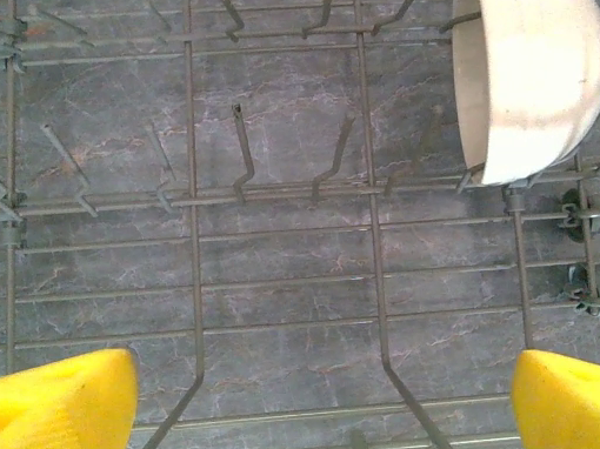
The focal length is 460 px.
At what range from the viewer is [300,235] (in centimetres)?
31.2

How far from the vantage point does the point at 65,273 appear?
312 mm

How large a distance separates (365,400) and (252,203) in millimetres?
150

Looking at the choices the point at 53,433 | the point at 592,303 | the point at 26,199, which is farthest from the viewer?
the point at 26,199

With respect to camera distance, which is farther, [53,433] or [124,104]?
[124,104]

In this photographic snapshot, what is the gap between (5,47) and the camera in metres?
0.293

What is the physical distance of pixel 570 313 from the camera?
0.307 metres

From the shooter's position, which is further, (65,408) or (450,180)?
(450,180)

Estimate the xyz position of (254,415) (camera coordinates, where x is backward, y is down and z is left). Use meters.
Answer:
(-0.304, 0.123, 0.029)

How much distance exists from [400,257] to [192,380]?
0.520ft

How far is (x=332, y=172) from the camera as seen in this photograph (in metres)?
0.314

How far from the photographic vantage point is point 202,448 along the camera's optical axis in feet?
0.998

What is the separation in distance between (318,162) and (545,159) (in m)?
0.149

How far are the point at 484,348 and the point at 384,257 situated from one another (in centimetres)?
9.0

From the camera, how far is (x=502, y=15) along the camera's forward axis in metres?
0.177

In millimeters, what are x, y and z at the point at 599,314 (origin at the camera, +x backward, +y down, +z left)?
(-283, 57, -190)

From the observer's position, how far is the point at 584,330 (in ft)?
1.002

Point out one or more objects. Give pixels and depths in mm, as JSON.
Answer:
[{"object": "cream bowl", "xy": [531, 62], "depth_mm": 179}]
